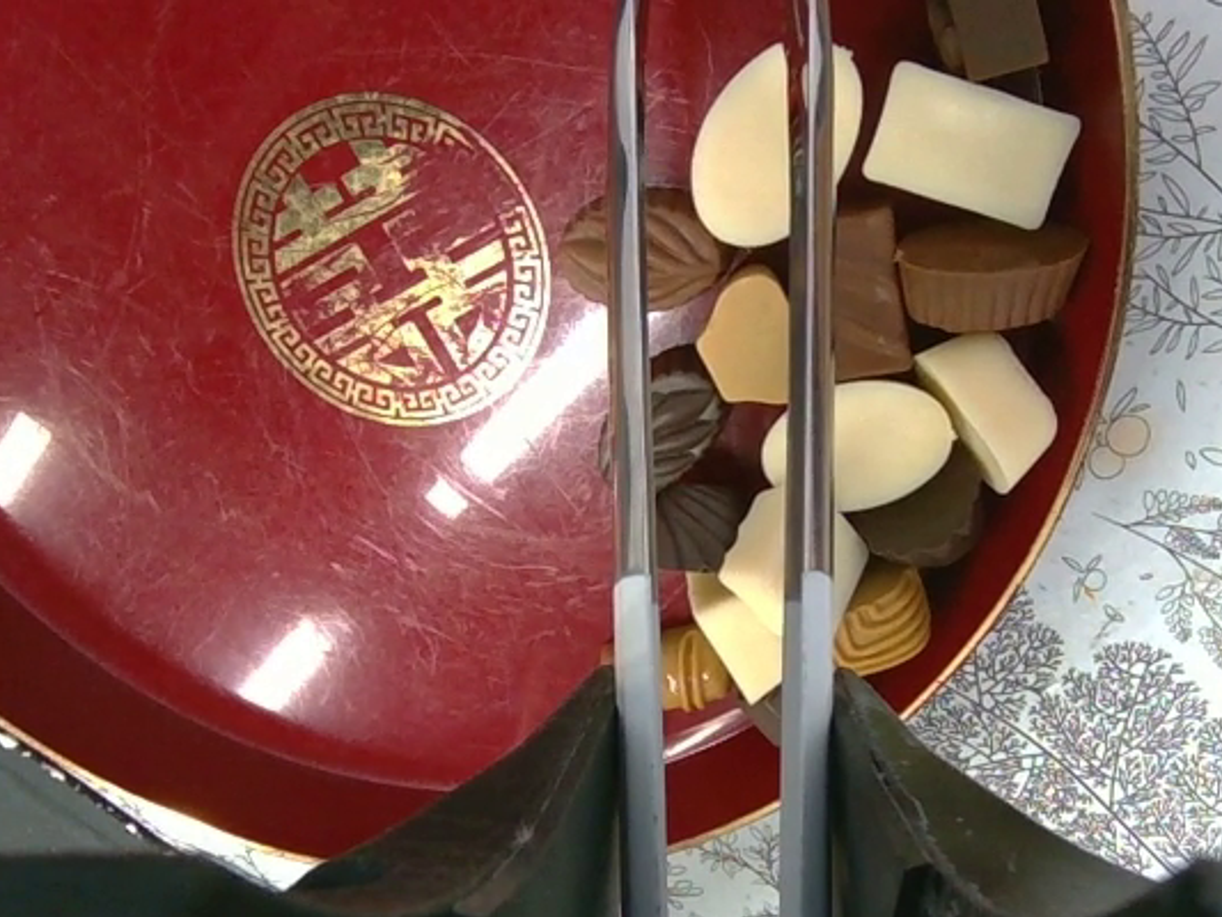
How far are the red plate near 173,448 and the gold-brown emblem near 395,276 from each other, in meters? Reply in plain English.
Measured in 3D, the distance from the red plate near 173,448 to the gold-brown emblem near 395,276 is 0.073 m.
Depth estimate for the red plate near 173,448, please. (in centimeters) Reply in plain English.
Measured from the camera, the red plate near 173,448 is 23.6 cm away.
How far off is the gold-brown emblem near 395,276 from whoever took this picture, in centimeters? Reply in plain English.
The range from the camera to the gold-brown emblem near 395,276 is 21.6 cm.
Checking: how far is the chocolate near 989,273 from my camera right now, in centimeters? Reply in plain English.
In this image, the depth of the chocolate near 989,273 is roughly 18.5 cm.
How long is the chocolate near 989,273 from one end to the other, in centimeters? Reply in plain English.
The longest side of the chocolate near 989,273 is approximately 3.2 cm.
